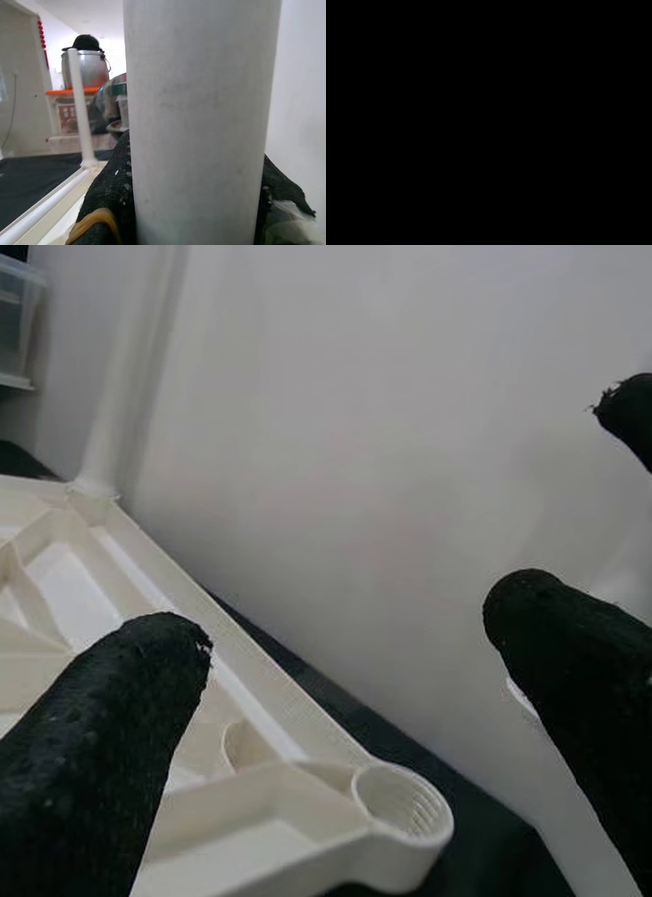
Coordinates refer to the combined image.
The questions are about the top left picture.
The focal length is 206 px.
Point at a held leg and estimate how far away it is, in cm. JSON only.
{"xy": [201, 117], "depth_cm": 5.4}
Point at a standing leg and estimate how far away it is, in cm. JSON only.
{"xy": [80, 107], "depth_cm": 67.8}
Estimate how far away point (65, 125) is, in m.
1.175
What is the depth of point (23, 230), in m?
0.387
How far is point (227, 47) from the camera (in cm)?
5.2
